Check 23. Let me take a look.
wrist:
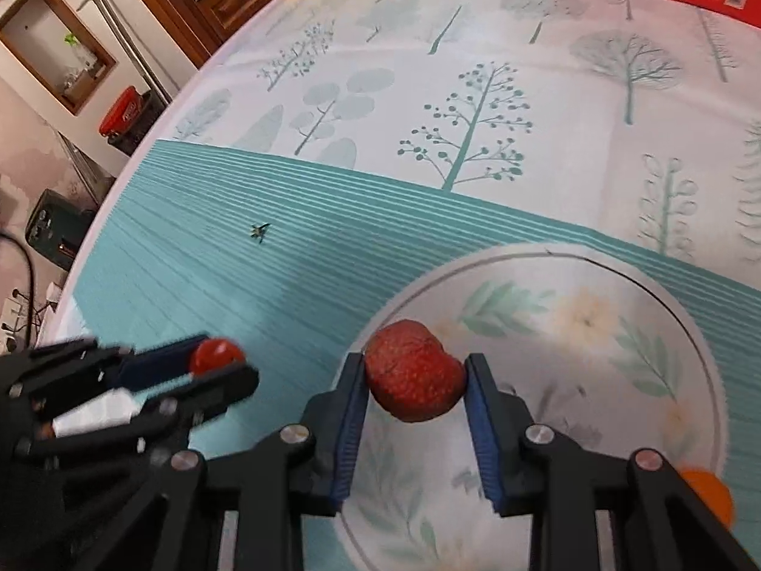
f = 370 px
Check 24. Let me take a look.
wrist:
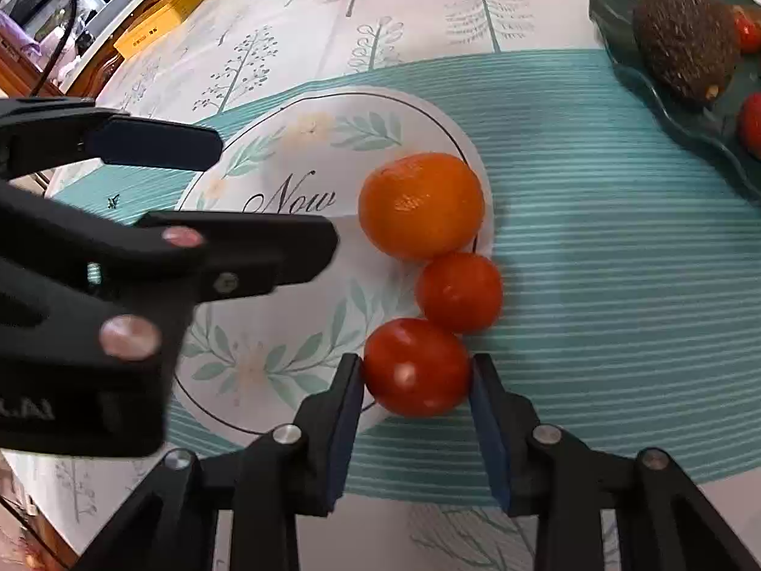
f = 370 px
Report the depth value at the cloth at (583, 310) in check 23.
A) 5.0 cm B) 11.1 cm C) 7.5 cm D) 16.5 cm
D
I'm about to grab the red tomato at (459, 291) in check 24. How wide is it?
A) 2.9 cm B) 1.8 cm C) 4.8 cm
A
